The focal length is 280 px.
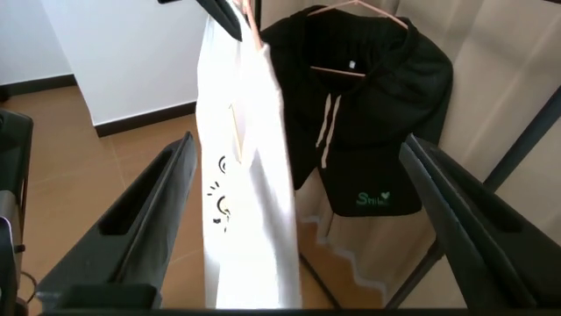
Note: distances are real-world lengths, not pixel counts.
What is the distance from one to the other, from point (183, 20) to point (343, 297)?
5.441 ft

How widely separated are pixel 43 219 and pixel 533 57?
182.1cm

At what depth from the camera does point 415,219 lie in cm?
92.4

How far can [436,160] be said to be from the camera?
4.51 inches

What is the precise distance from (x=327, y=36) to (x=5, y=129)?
1.989 feet

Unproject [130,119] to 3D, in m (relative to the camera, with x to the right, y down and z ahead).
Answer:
(-0.979, -0.254, 1.822)

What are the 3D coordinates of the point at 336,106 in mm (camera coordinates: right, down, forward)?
(123, -114, 617)

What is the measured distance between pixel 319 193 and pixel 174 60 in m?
1.211

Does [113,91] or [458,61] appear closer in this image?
[458,61]

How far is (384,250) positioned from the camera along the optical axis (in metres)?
1.118

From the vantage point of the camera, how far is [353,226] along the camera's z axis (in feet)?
4.026

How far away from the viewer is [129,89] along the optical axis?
1726 mm

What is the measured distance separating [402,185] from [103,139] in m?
1.777

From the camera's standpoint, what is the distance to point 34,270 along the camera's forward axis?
43.85 inches

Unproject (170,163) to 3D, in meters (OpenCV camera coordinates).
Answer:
(-0.046, 0.002, 0.117)

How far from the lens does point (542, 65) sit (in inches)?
19.99

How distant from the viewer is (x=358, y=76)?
1.957 feet

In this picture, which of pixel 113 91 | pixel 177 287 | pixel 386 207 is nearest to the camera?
pixel 386 207

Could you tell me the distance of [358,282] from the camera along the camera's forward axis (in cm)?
122.7

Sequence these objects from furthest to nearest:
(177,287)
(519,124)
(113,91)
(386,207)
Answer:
(113,91), (177,287), (386,207), (519,124)

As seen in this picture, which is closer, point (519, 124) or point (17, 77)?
point (519, 124)

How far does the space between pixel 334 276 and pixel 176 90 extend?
147.5 cm

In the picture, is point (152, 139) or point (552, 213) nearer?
point (552, 213)
